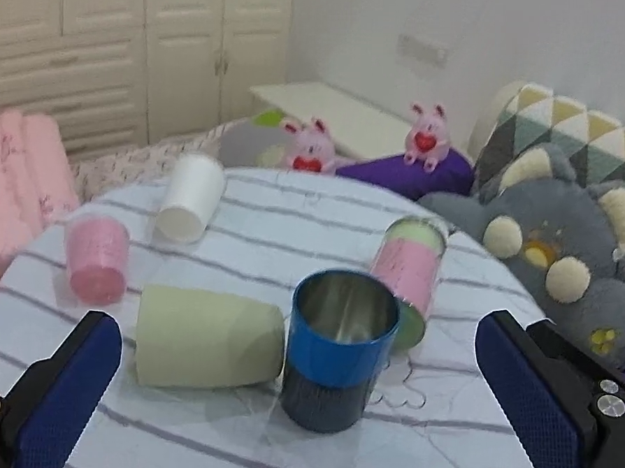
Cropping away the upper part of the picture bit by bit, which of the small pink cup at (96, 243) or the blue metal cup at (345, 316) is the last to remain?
the blue metal cup
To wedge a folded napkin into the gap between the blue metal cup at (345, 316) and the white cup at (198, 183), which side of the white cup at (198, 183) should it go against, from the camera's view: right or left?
right
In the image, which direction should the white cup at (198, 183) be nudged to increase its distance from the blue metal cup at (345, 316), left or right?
left
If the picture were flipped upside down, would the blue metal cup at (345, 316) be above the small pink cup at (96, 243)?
yes
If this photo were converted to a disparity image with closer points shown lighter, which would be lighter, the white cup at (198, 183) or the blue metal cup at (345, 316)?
the blue metal cup
